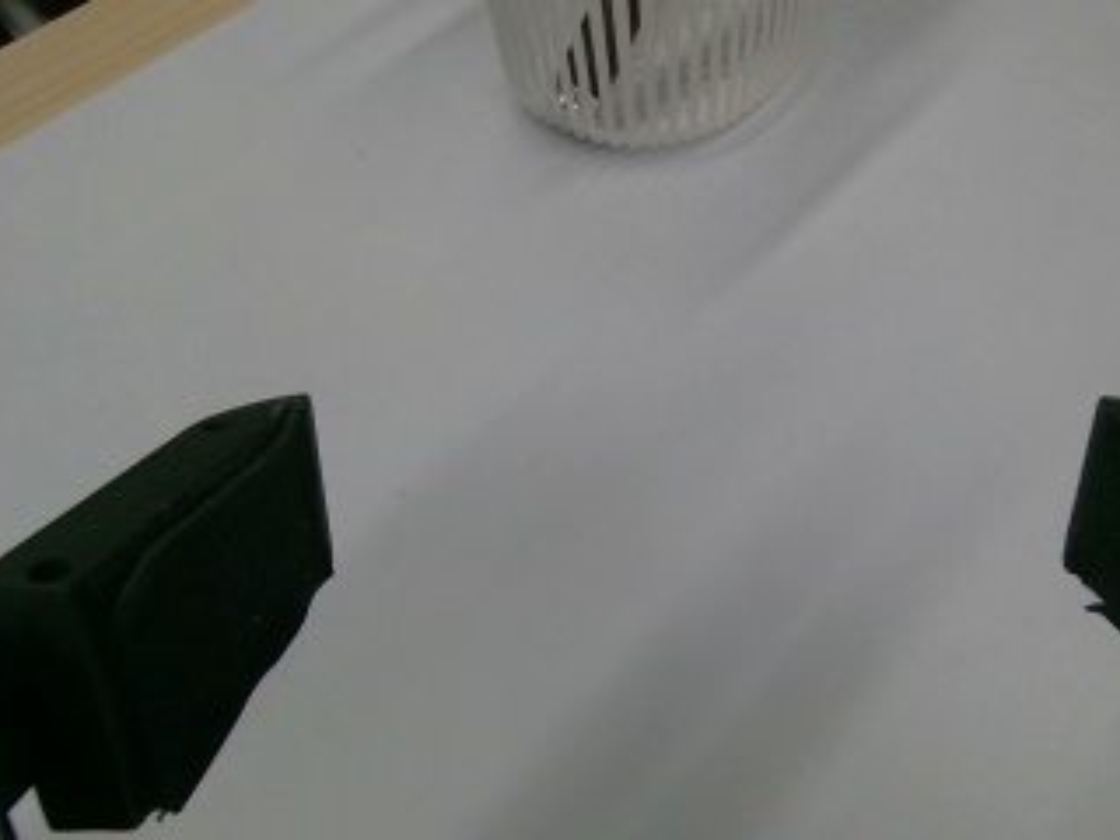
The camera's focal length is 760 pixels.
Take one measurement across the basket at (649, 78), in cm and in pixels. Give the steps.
True size ≈ 10.6 cm
Edges: (509, 75), (796, 75)
Apparent size = 796 − 509 = 287 px
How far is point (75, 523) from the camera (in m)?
0.06
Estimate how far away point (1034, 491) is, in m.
0.21
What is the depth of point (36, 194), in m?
0.27
